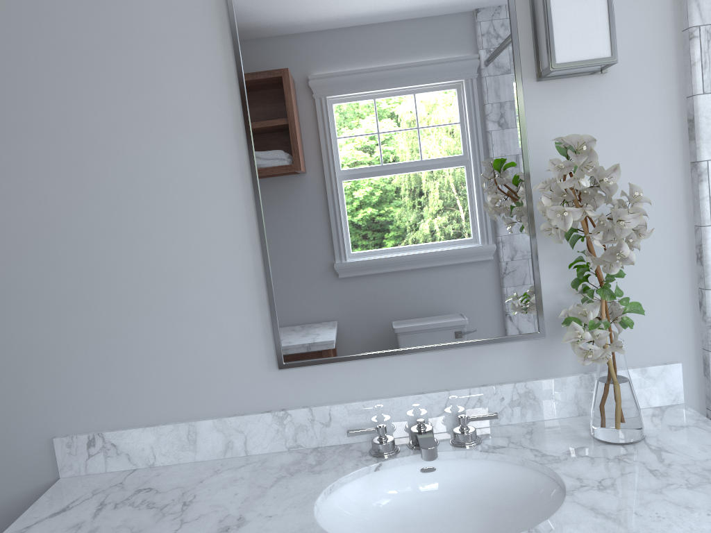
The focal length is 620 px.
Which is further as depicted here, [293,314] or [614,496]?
[293,314]

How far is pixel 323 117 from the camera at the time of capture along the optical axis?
152 cm

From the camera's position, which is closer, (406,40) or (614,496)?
(614,496)

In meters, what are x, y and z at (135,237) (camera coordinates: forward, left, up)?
(1.58, 0.57, 0.07)

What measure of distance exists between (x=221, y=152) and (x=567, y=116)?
2.88 feet

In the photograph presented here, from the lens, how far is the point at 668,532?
1.06 m

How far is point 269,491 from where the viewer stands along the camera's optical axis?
140cm

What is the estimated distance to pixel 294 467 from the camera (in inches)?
59.7

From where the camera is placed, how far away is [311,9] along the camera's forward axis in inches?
58.9

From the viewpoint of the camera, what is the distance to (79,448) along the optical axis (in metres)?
1.62

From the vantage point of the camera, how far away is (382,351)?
1585 millimetres

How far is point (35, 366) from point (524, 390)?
1.28 meters

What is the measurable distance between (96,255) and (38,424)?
1.58ft

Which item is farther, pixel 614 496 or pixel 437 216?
pixel 437 216

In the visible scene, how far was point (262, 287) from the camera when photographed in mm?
1595

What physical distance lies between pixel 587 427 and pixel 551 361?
18 centimetres

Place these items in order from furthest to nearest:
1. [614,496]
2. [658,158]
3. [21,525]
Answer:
1. [658,158]
2. [21,525]
3. [614,496]

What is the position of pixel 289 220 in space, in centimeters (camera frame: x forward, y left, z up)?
(155, 17, 12)

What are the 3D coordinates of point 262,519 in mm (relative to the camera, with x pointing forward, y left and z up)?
(1280, 194, -526)

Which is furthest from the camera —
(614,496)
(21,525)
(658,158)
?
(658,158)

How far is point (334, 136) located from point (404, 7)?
353 millimetres

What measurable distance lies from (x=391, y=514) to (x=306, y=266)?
2.08ft

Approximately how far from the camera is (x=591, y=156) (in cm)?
118
